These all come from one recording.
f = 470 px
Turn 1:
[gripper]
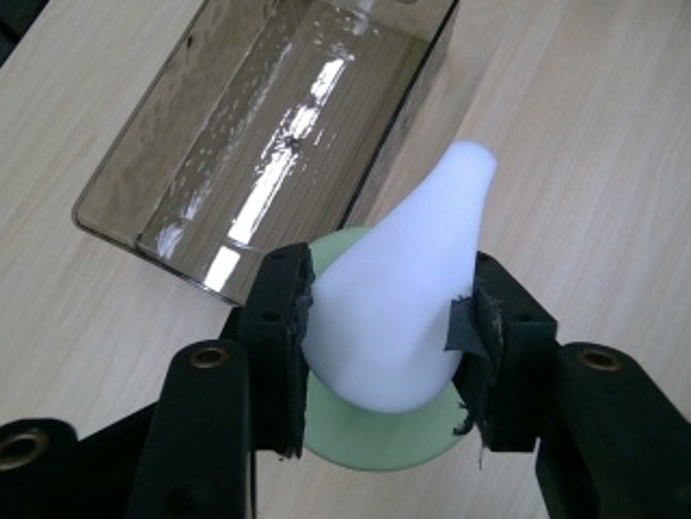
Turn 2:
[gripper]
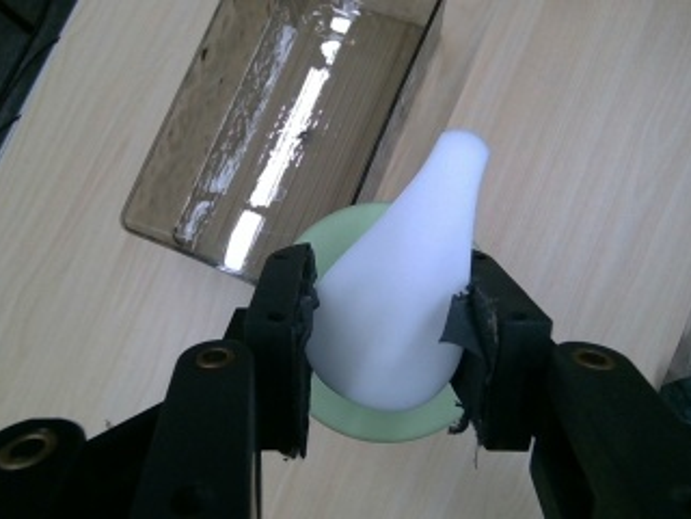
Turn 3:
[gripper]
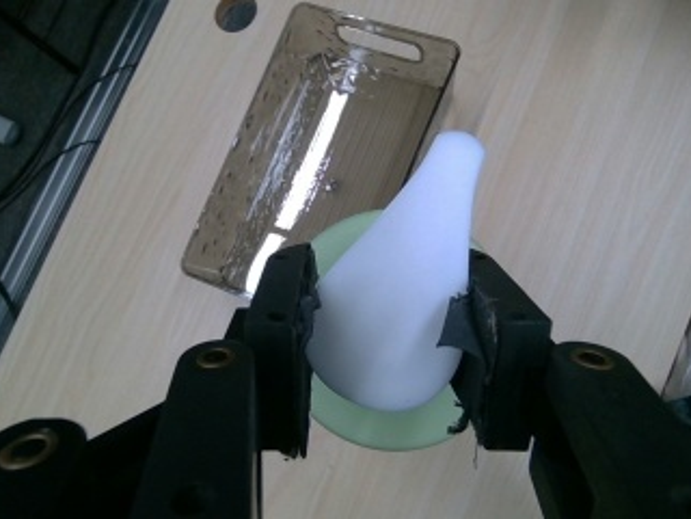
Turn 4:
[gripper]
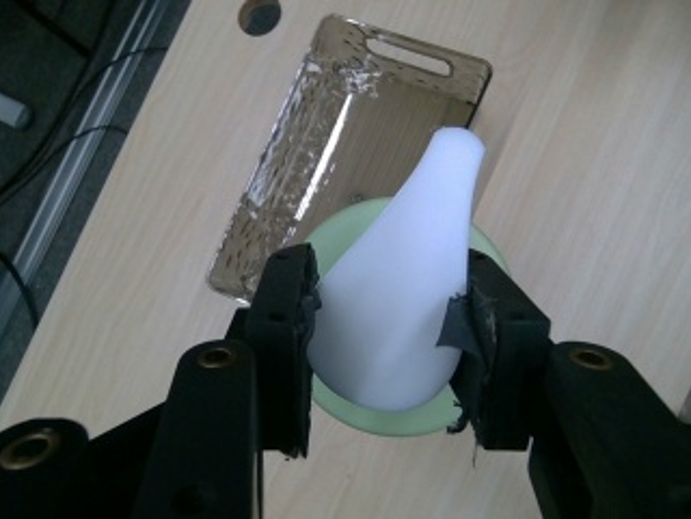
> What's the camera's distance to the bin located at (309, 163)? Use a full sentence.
The depth at the bin located at (309, 163) is 47.3 cm.
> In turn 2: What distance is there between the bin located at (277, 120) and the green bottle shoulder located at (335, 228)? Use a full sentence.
Measured point to point, the bin located at (277, 120) and the green bottle shoulder located at (335, 228) are 26.8 cm apart.
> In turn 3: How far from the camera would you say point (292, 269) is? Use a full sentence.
From the lens, point (292, 269) is about 10.2 cm away.
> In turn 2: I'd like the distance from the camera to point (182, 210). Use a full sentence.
The depth at point (182, 210) is 40.6 cm.
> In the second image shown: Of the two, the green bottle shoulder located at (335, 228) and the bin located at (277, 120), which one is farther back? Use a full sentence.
When the green bottle shoulder located at (335, 228) and the bin located at (277, 120) are compared by camera distance, the farther is the bin.
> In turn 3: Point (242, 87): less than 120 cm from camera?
yes
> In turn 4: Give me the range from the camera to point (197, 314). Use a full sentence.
Looking through the camera, point (197, 314) is about 48.0 cm away.
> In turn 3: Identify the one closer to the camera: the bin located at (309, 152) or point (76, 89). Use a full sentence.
The nearer to the camera, of the bin located at (309, 152) and point (76, 89), is the bin located at (309, 152).
